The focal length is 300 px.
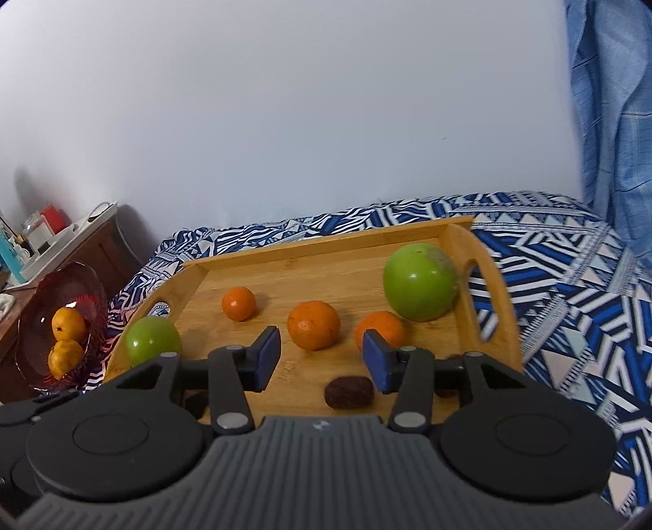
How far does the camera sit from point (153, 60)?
0.399 metres

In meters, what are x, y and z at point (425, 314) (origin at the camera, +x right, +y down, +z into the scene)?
(0.076, 0.040, 0.212)

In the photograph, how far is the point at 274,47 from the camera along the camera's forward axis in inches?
14.68

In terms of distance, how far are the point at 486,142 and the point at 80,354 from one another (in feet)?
2.210

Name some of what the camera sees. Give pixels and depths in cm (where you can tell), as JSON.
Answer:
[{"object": "red glass bowl", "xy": [78, 285]}, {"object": "orange", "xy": [314, 325], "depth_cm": 21.9}, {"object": "blue patterned cloth", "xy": [570, 285], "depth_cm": 21.1}, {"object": "wooden side table", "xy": [84, 247], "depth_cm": 48.8}, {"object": "wooden tray", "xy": [326, 249], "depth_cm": 34.0}]

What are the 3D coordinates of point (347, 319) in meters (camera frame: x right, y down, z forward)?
(0.022, 0.050, 0.251)

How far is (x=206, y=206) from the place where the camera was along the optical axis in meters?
0.574

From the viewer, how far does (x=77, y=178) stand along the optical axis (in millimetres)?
592

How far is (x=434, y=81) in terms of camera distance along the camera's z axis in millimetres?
362

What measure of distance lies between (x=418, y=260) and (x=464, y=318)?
57mm

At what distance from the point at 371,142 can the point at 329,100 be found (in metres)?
0.092

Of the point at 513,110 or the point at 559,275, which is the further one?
the point at 513,110

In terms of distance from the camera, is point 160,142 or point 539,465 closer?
point 539,465

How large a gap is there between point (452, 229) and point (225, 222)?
0.447 m

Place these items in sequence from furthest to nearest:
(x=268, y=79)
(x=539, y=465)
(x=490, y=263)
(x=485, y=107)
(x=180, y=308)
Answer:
(x=268, y=79)
(x=485, y=107)
(x=180, y=308)
(x=490, y=263)
(x=539, y=465)

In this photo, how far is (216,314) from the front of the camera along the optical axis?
0.309 m

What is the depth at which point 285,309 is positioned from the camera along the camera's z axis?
0.285m

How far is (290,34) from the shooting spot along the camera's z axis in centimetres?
35.7
